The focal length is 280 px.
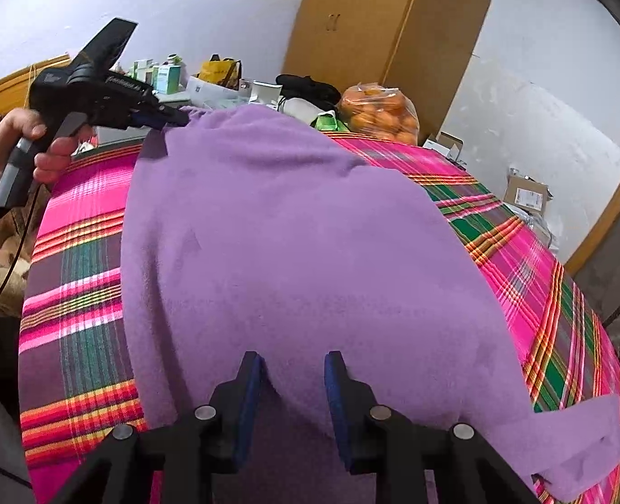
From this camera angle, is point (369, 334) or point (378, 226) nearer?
point (369, 334)

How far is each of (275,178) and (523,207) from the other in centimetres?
116.1

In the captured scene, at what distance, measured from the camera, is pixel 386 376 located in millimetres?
130

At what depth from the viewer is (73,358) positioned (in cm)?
9.6

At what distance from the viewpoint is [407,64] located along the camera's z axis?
0.93 meters

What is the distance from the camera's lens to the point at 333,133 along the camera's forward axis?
44.3 cm

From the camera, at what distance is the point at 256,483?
0.269ft

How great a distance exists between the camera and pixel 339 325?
0.479ft

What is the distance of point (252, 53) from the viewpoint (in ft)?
4.34

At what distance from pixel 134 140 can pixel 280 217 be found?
0.828ft

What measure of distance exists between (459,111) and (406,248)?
147.5 cm

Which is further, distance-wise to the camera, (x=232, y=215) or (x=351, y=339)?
(x=232, y=215)

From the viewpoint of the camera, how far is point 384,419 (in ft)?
0.22

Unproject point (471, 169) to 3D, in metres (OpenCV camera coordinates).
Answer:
(0.849, -0.460, 1.255)

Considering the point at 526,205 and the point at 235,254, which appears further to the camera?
the point at 526,205

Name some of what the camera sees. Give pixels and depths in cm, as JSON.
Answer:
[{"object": "sheet", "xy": [79, 240], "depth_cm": 15.2}]

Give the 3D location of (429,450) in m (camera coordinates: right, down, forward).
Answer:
(0.034, 0.052, 0.056)

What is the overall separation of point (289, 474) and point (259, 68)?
71.97 inches
